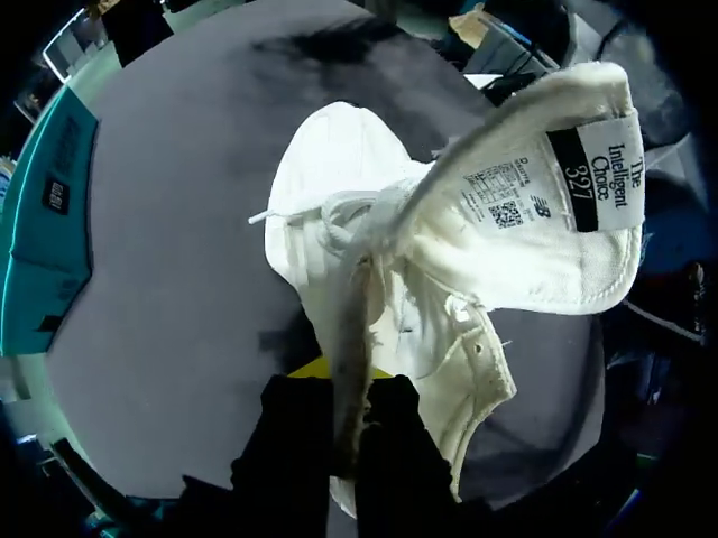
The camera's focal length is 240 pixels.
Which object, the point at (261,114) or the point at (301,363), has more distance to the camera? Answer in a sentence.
Of the point at (261,114) and the point at (301,363), the one sitting further away is the point at (261,114).
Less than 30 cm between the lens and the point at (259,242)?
yes
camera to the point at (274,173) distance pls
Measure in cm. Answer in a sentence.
The point at (274,173) lies at roughly 20.5 cm from the camera.
